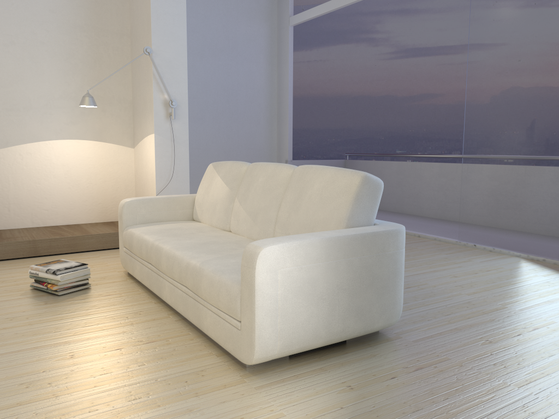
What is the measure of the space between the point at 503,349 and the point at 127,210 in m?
2.67

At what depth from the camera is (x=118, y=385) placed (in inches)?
76.8

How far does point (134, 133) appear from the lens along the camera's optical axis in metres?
5.22

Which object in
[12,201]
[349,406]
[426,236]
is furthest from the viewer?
[426,236]

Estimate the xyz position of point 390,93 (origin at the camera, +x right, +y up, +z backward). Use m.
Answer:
(2.31, 2.42, -10.04)

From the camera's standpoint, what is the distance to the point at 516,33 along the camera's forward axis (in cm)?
423

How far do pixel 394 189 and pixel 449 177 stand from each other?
3.21 feet

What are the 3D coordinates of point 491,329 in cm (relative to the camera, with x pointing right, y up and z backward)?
(113, -64, -258)

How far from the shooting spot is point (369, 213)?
242cm

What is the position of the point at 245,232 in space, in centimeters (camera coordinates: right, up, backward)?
(-22, -15, -311)

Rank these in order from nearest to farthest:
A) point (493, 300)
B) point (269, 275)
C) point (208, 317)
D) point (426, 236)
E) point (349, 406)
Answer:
1. point (349, 406)
2. point (269, 275)
3. point (208, 317)
4. point (493, 300)
5. point (426, 236)

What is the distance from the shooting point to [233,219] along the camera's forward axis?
329 centimetres

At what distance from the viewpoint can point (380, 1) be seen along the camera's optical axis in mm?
9894

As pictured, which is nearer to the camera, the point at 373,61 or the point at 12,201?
the point at 12,201

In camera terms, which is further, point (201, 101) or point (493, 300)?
point (201, 101)

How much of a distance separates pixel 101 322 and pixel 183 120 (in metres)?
2.61

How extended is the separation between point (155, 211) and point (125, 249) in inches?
14.8

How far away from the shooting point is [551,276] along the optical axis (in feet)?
12.0

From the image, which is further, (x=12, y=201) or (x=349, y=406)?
(x=12, y=201)

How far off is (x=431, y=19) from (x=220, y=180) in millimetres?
7836

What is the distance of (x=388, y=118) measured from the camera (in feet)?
33.2

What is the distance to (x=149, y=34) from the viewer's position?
4.57 m

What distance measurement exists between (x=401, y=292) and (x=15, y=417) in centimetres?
173
